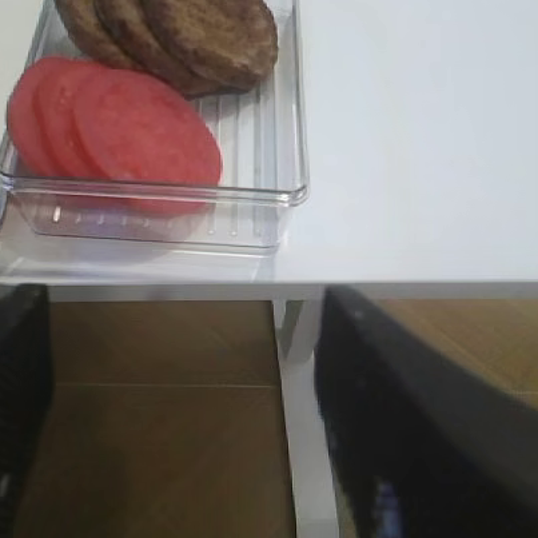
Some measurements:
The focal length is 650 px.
1. Depth reading at the brown patty at pixel 208,18? Answer in millimeters. Digits only.
345
2. aligned with the brown patty at pixel 208,18 within 20 millimetres?
no
